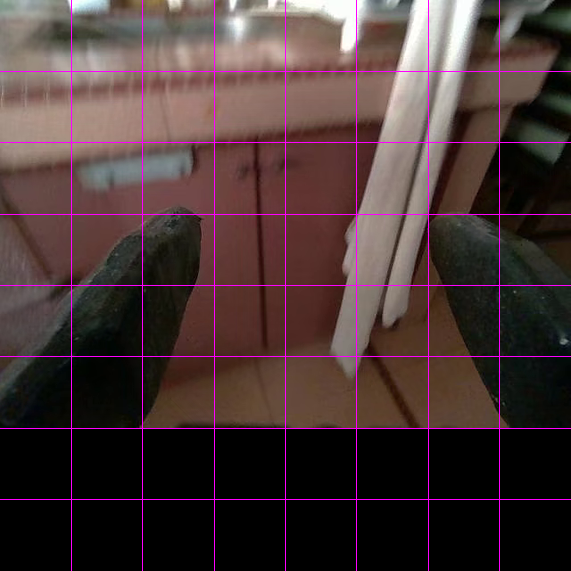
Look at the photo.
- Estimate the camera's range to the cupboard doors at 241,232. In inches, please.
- about 24.4 inches
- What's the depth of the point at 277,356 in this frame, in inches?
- about 36.7 inches
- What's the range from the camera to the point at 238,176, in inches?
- about 21.4 inches
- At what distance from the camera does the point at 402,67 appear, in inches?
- about 18.2 inches
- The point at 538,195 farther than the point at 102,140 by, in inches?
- about 17.5 inches
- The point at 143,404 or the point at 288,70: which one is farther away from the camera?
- the point at 288,70
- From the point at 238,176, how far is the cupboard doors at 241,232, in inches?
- about 4.6 inches
